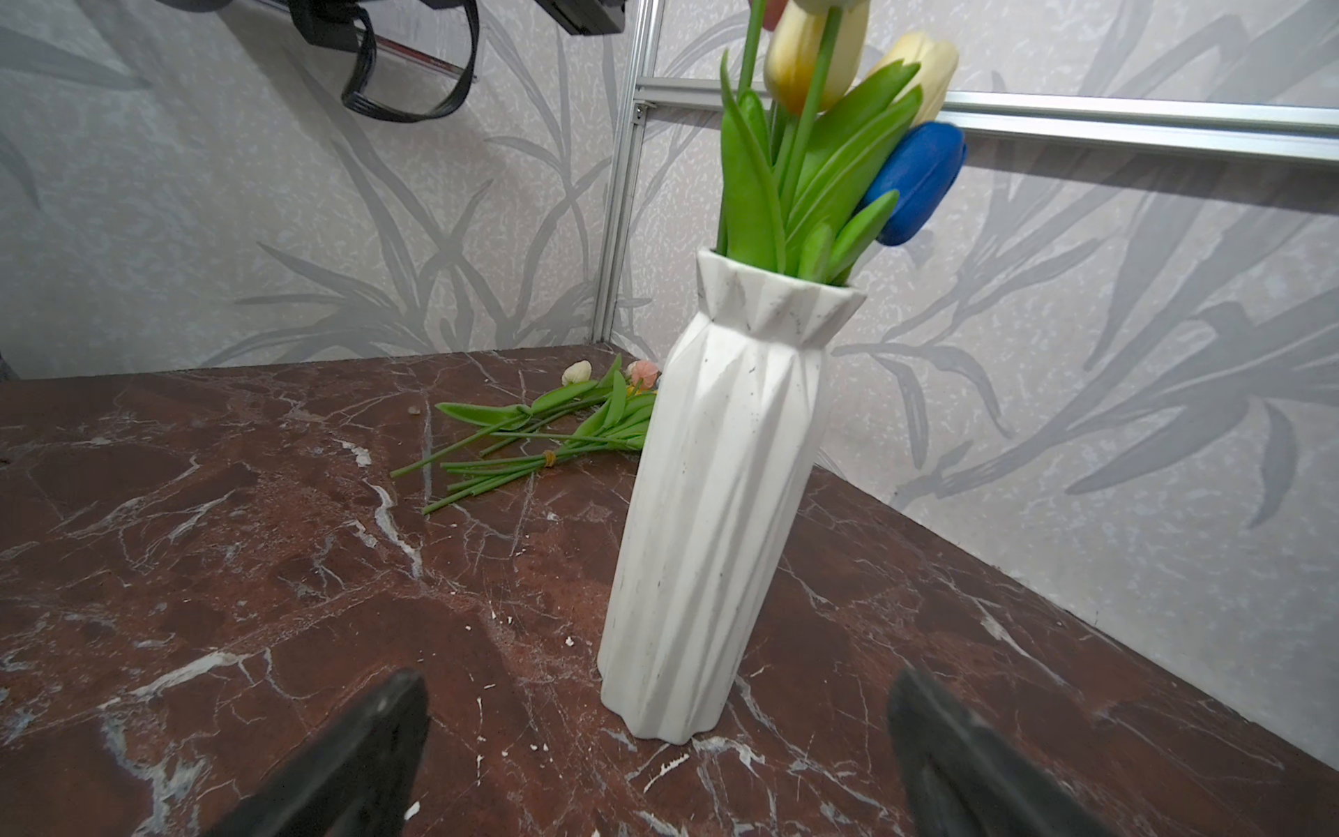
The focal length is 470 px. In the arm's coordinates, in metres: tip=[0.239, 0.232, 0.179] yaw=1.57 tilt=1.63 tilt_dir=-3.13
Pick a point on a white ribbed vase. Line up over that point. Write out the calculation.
White ribbed vase: at (741, 402)
Going straight down, the gripper lands: below the picture
Offset right in the picture ≈ 0.034 m
Offset up in the picture ≈ 0.107 m
Picture right, in the arm's axes = (cos(yaw), sin(yaw)) = (cos(1.57), sin(1.57)) = (0.001, 1.000)
Picture up, in the arm's axes = (-sin(yaw), cos(yaw)) = (-1.000, 0.001)
Move = offset right · picture right + offset up · picture up = 0.034 · (0.001, 1.000) + 0.107 · (-1.000, 0.001) = (-0.107, 0.034) m
Goal = tip + move = (0.239, 0.232) + (-0.107, 0.034) = (0.132, 0.266) m
Distance to move = √((-0.107)² + 0.034²) = 0.112 m
Lined up already (within 0.02 m)? 0.112 ≥ 0.02, so no
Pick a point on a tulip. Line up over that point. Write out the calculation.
Tulip: at (792, 54)
Going straight down, the gripper lands: below the picture
Offset right in the picture ≈ 0.027 m
Offset up in the picture ≈ 0.139 m
Picture right, in the arm's axes = (cos(yaw), sin(yaw)) = (cos(1.57), sin(1.57)) = (0.001, 1.000)
Picture up, in the arm's axes = (-sin(yaw), cos(yaw)) = (-1.000, 0.001)
Move = offset right · picture right + offset up · picture up = 0.027 · (0.001, 1.000) + 0.139 · (-1.000, 0.001) = (-0.139, 0.027) m
Goal = tip + move = (0.239, 0.232) + (-0.139, 0.027) = (0.100, 0.259) m
Distance to move = √((-0.139)² + 0.027²) = 0.142 m
Lined up already (within 0.02 m)? 0.142 ≥ 0.02, so no
